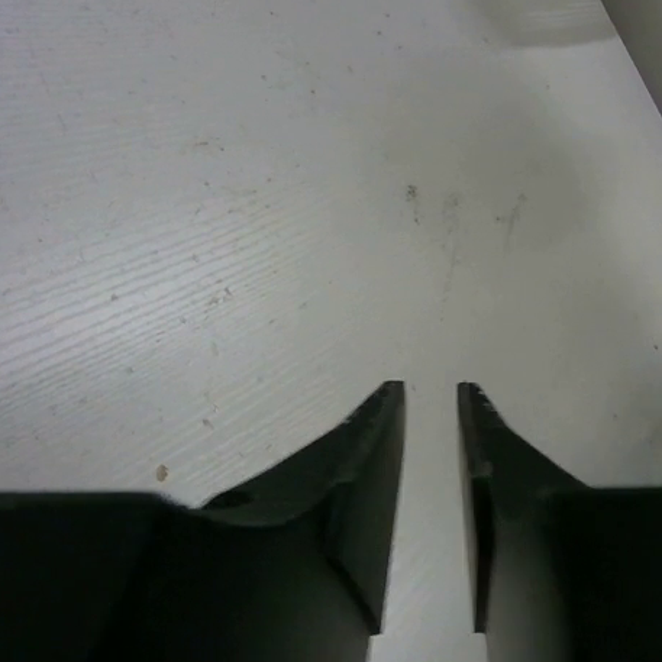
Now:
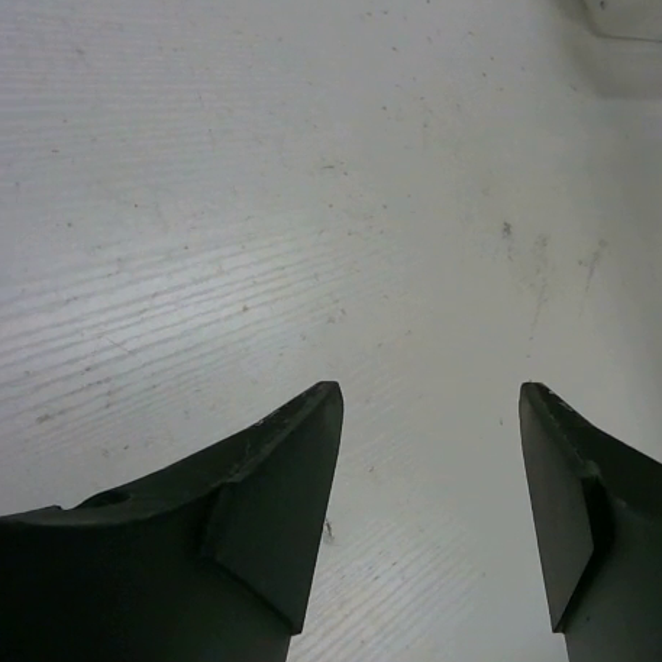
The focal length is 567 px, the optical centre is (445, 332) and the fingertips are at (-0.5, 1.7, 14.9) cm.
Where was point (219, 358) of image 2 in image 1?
[86, 351]
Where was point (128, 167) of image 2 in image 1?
out of view
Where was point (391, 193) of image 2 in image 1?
[277, 165]
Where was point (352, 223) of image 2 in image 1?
[233, 200]
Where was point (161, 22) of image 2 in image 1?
out of view
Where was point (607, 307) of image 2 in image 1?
[530, 263]
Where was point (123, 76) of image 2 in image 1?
out of view
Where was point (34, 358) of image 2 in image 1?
out of view
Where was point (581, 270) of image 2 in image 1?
[499, 226]
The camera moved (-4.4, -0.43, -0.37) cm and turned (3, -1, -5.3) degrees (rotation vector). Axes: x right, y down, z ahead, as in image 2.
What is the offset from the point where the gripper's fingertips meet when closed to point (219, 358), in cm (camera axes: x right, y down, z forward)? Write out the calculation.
In image 1: (86, 351)
Lens distortion: small
Corrected for the turn = (86, 351) rotated by (-3, 1, 5.3) degrees = (98, 348)
Shift in x = 98 - 219 = -121 px
Pixels from centre = 98 - 445 = -347 px
Depth = (focal length · move right - pixels from centre · move ahead) / shift = (567 · (-4.4) - (-347) · (-0.37)) / (-121) = (-2494.8 - 128.39) / (-121) = -2623.19 / (-121) = 21.7 cm
Right of the camera = (x - centre x) · depth / focal length = (219 - 445) · 21.7 / 567 = -8.6 cm
Down from the camera = (y - centre y) · depth / focal length = (358 - 332) · 21.7 / 567 = 1.0 cm
From the fingertips = (right, down, depth) - fingertips = (-8.6, 1.0, 21.7) - (-0.5, 1.7, 14.9) = (-8.1, -0.7, 6.8) cm
Between the fingers? no
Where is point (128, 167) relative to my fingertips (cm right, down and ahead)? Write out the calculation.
In image 1: out of view, so can't triangulate
Depth by eye ≈ 20.8 cm
Right of the camera ≈ -11.8 cm
Down from the camera ≈ -6.1 cm
From the fingertips = (right, down, depth) - fingertips = (-11.8, -6.1, 20.8) - (-0.5, 1.7, 14.9) = (-11.3, -7.8, 5.9) cm
Between the fingers? no
